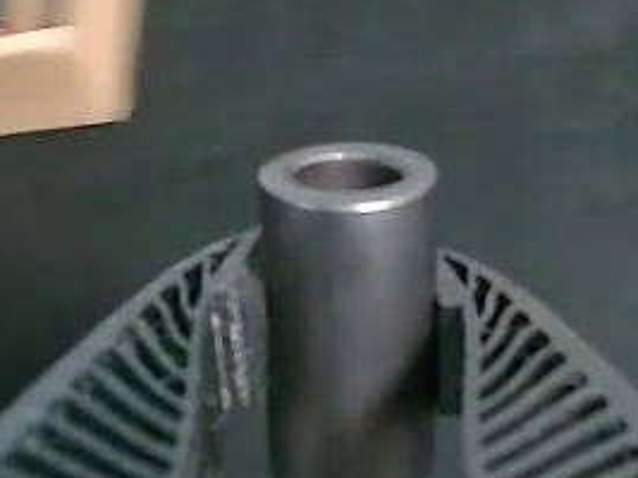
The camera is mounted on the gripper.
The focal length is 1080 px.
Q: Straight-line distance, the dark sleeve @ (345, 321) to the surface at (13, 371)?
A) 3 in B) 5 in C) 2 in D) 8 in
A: D
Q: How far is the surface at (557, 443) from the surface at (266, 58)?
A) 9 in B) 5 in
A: A
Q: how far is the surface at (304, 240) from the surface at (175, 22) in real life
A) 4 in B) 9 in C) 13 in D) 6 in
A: B
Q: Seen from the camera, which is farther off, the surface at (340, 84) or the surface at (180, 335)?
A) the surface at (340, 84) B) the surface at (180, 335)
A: A
